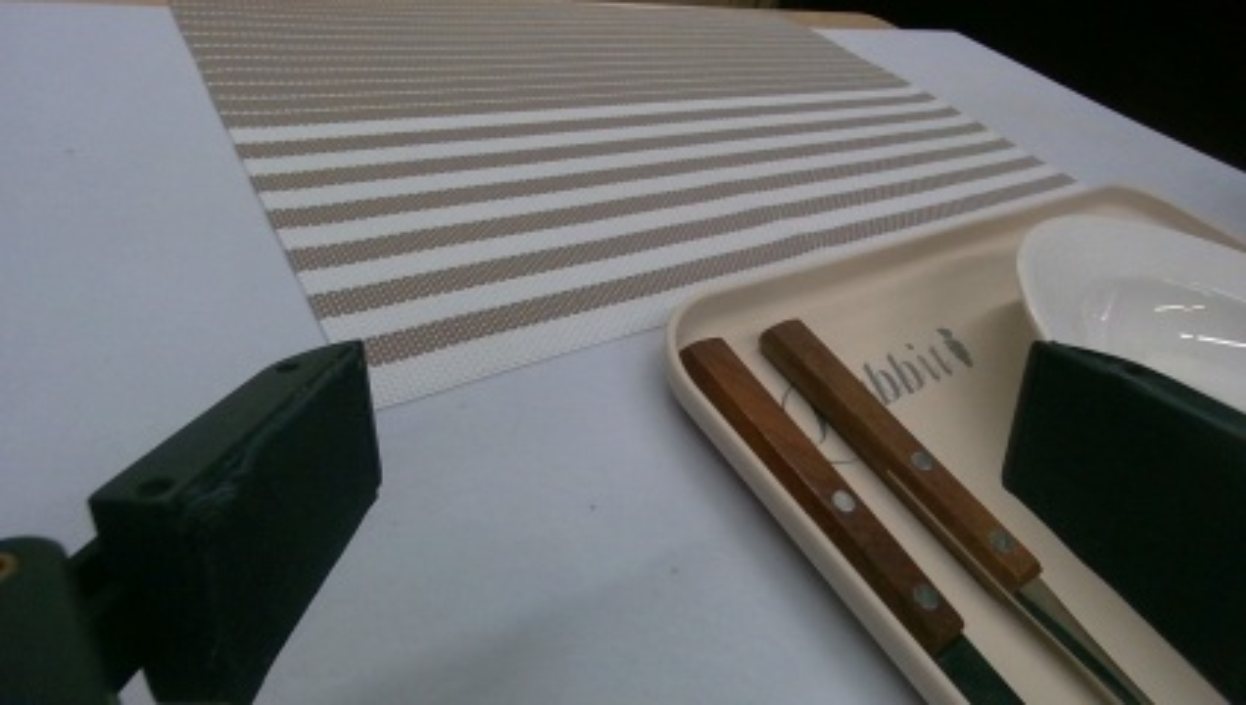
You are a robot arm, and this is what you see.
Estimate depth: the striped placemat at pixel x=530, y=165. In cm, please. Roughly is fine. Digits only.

27

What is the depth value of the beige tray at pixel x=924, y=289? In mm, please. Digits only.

263

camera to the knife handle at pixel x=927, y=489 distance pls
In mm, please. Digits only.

172

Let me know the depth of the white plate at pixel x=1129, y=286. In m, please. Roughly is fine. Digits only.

0.26

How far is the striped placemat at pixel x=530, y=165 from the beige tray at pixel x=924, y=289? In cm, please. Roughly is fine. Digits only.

17

